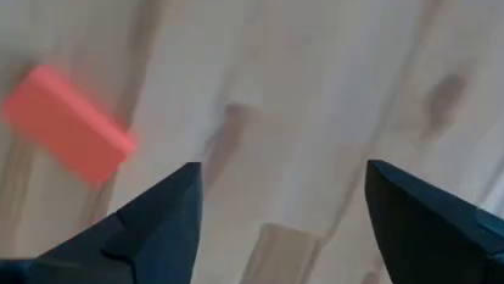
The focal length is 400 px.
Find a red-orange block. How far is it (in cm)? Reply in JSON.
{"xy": [50, 112], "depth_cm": 18.8}
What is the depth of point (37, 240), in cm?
22.6
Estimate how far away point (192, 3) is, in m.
0.192
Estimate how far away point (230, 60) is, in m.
0.202
